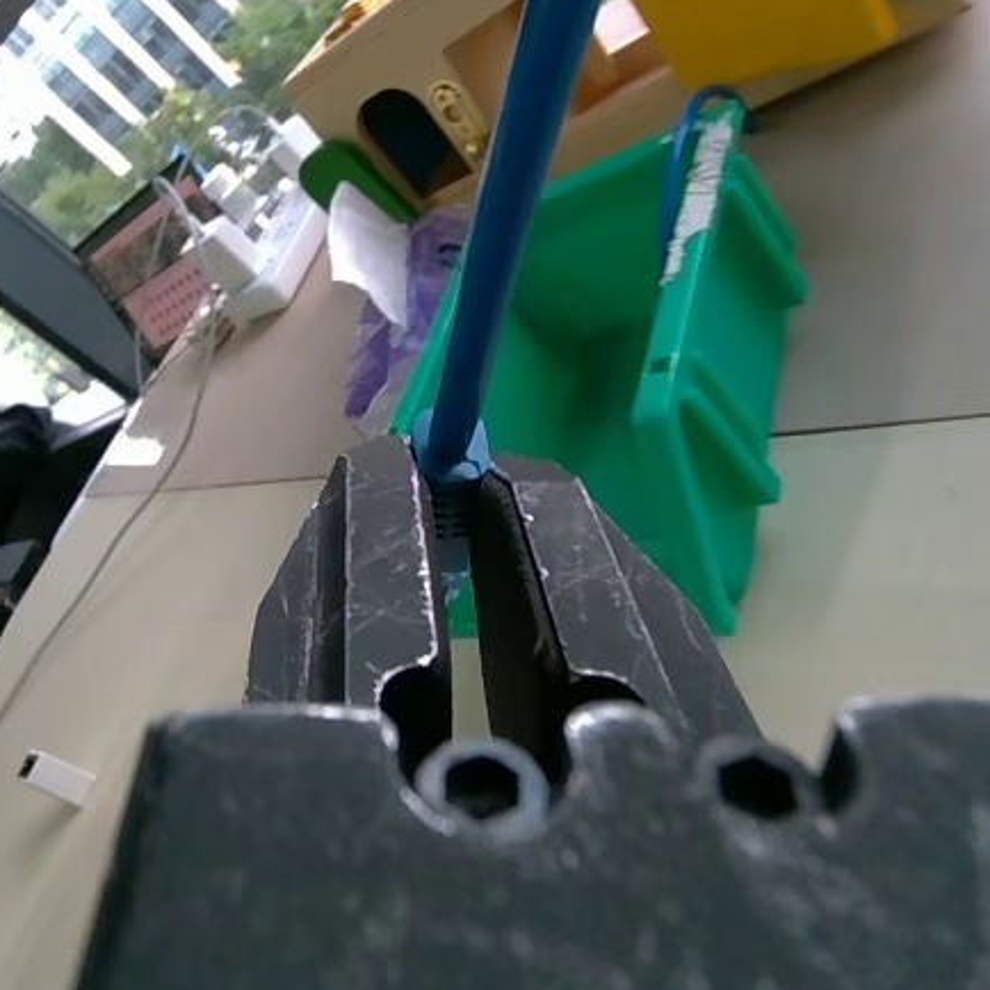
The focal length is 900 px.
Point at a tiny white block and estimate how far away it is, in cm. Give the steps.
Pixel: (58, 776)
Opposite edges: (24, 762), (90, 793)
Apparent size = sqrt((90 - 24)^2 + (793 - 762)^2) = 73 px
Actual size: about 3.9 cm
Depth = focal length * actual size / apparent size = 900 * 3.9 / 73 = 48.1 cm
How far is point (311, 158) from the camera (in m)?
0.505
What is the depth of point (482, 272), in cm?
8.1
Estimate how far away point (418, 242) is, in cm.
50.6
